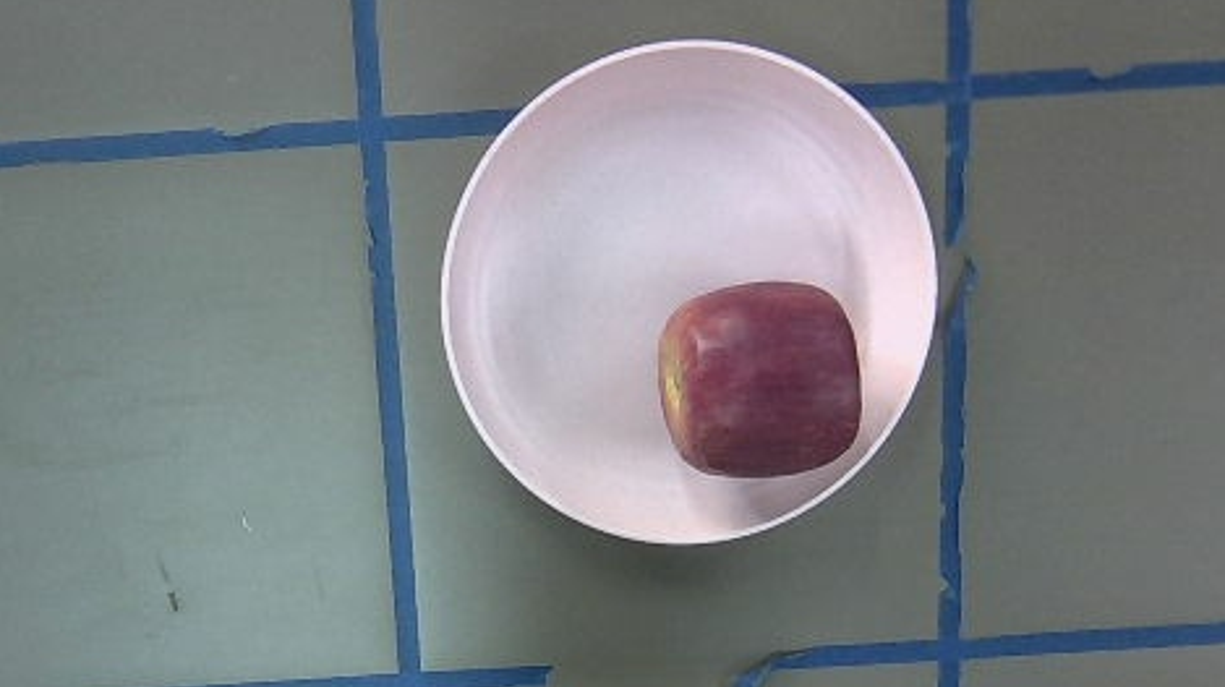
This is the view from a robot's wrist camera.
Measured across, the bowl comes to 19.5 cm.
